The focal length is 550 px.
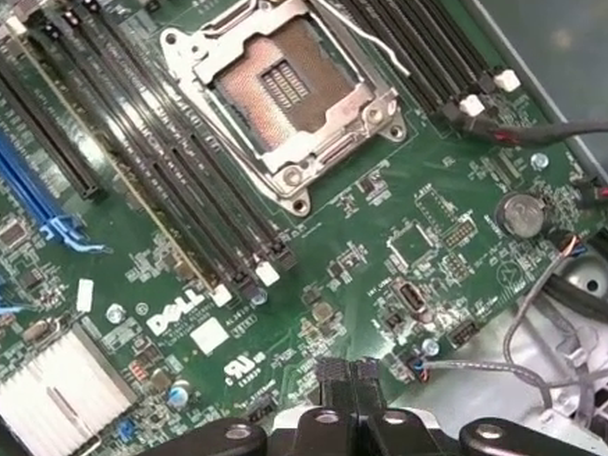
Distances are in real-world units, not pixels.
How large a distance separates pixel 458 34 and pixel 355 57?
49 millimetres

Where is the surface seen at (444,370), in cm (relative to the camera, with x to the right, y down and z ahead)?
(6.8, 6.9, 26.5)

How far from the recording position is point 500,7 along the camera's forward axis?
9.22 inches

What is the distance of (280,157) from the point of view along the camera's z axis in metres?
0.241

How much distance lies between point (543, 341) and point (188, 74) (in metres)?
0.213

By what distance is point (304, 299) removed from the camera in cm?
24.7

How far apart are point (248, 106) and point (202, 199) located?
0.046 metres

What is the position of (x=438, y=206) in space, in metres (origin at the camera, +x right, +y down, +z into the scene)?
(0.063, -0.010, 0.252)

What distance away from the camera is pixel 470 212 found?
0.828 feet

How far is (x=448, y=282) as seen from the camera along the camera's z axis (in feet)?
0.826

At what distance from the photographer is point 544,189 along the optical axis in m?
0.255

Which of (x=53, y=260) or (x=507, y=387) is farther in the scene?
(x=507, y=387)

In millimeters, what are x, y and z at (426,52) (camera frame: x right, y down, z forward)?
(57, -81, 248)

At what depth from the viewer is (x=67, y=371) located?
230 mm

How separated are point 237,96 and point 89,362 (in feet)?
0.424

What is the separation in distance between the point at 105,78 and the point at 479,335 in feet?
0.678

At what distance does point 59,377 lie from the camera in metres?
0.231

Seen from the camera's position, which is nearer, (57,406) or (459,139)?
(57,406)

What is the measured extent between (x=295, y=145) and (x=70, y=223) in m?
0.102

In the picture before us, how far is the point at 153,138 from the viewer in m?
0.243
